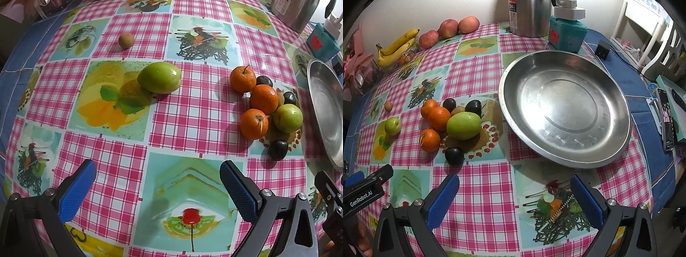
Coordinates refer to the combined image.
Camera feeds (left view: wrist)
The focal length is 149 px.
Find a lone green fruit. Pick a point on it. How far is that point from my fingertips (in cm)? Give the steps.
Where the fingertips would meet: at (156, 155), depth ≈ 13.1 cm
Lone green fruit: at (159, 77), depth ≈ 16.1 cm
Ahead = object depth − fingertip depth = 16.1 − 13.1 = 3.0 cm
Right of the fingertips ≈ 0.3 cm
Down from the fingertips ≈ -7.9 cm
Straight-line distance = √(ahead² + right² + down²) = √(3.0² + 0.3² + (-7.9)²) = 8.5 cm
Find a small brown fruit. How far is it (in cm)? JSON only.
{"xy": [127, 39], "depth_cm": 20.2}
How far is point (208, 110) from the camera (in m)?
0.176
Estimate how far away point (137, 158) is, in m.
0.164
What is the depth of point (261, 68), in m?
0.188
